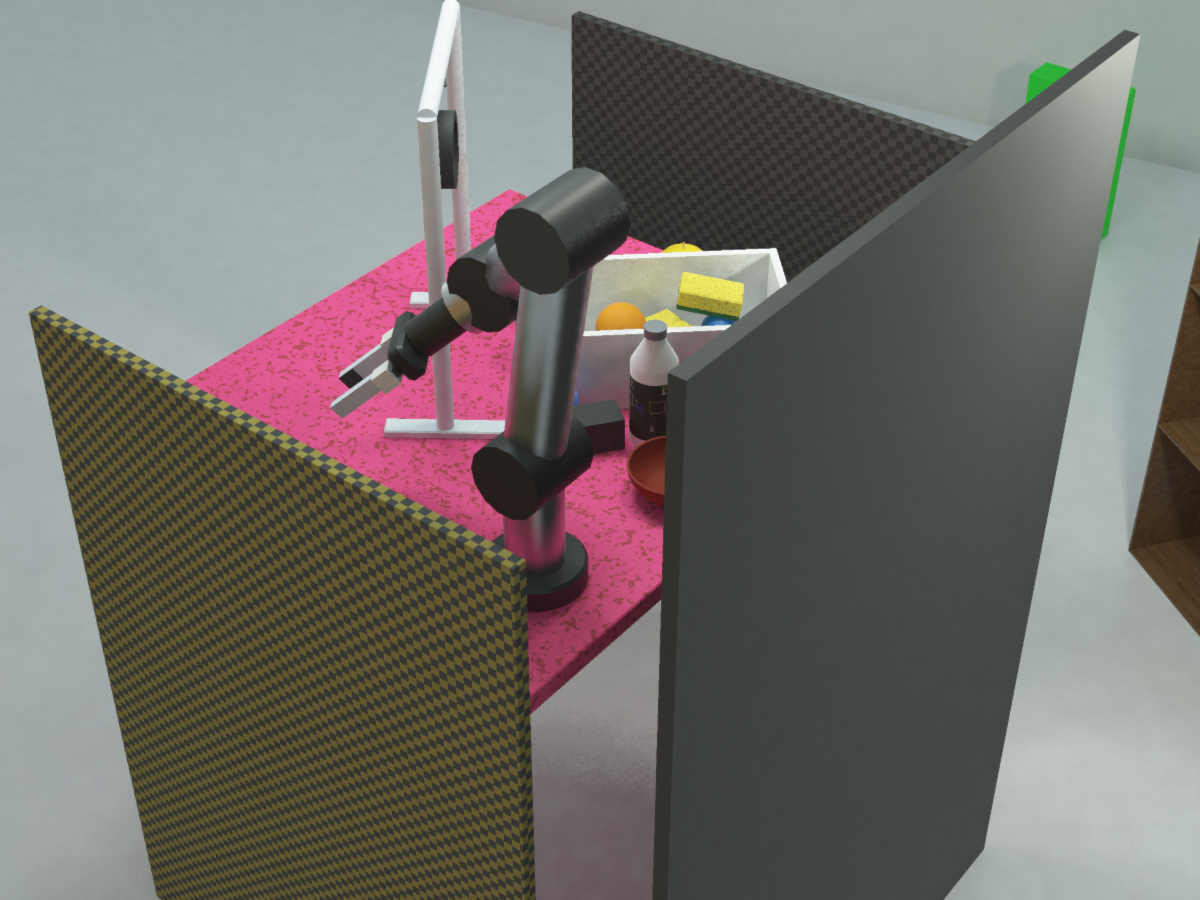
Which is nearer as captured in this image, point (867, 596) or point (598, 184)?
point (598, 184)

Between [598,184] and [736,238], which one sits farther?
[736,238]

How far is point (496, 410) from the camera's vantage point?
8.112 ft

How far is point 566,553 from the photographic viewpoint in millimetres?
2182

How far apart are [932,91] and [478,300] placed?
10.771 feet

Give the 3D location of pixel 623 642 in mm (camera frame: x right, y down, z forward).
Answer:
(44, 358, 3417)

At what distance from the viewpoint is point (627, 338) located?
2.408 metres

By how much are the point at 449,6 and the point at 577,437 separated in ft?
2.159

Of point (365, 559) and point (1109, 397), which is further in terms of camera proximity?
point (1109, 397)

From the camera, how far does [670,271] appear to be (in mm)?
2574

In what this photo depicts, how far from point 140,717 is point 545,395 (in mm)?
1006

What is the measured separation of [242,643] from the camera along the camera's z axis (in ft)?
7.678

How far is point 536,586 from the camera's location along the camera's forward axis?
7.003 ft

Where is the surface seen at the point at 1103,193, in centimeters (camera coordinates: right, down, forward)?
(62.1, -31.6, 226.7)

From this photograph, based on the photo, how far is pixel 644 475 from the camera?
2342mm

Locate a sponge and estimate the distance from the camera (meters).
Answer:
[710, 296], 2.504 meters

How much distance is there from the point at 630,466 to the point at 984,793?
3.142 ft

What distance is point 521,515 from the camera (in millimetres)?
2067
